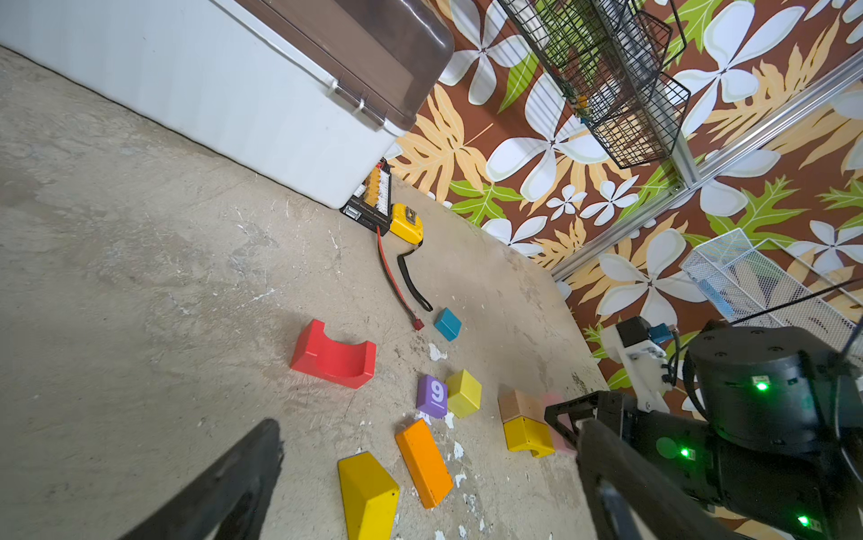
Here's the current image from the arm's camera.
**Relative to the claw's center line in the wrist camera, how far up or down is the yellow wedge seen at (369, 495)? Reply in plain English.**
Approximately 0.130 m down.

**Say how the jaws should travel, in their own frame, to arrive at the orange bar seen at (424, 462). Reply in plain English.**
The gripper should go 0.003 m left, 0.166 m down and 0.098 m forward.

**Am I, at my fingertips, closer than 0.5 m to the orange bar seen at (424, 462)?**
yep

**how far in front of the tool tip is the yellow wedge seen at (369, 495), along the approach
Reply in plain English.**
Around 0.055 m forward.

